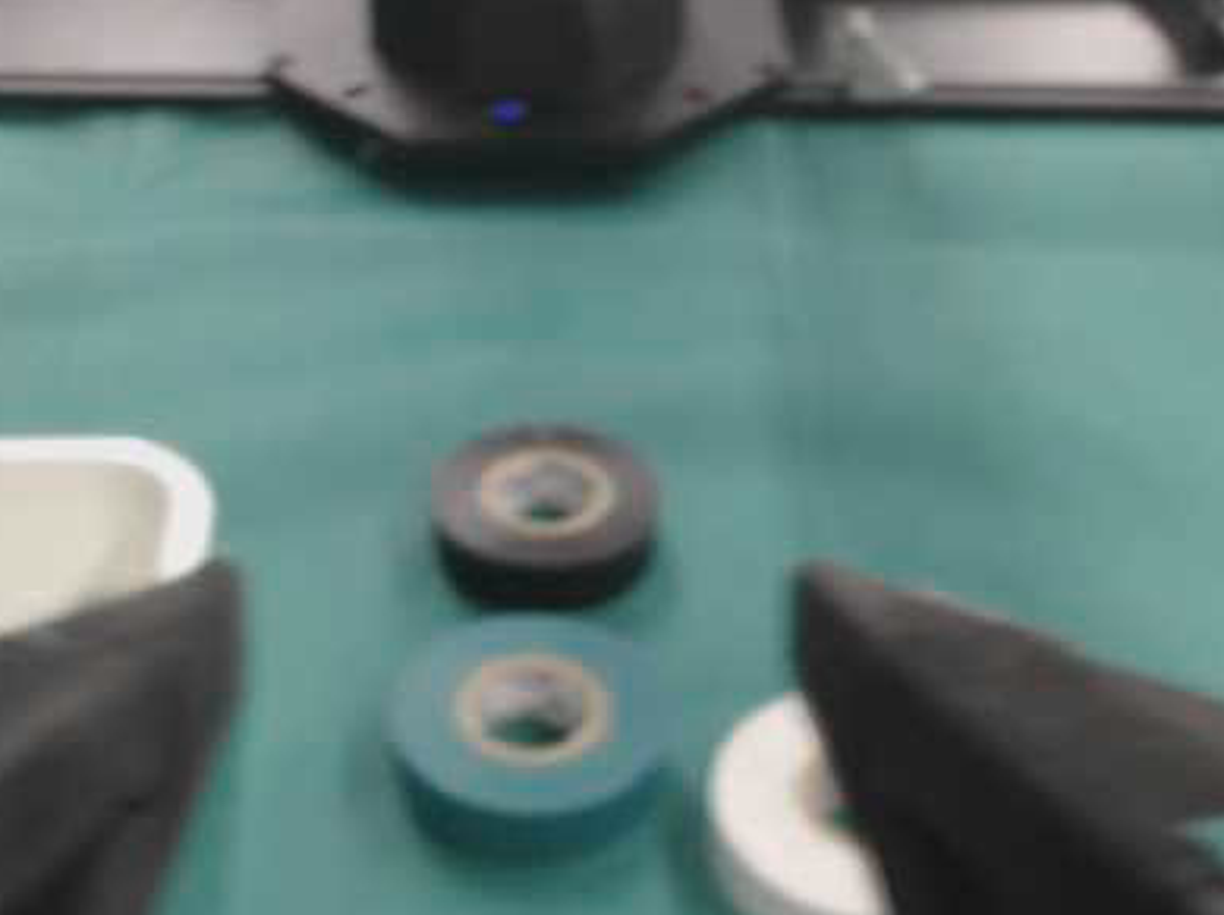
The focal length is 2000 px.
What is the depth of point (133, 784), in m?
0.134
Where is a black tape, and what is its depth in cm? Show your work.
Location: (470, 520)
Endpoints: (432, 517), (656, 517)
Size in the image = 656 - 432 = 224 px
True size ≈ 6.4 cm
Depth = focal length × true size / size in the image = 2000 × 6.4 / 224 = 57.1 cm
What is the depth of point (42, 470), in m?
0.553
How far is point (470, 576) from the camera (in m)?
0.571
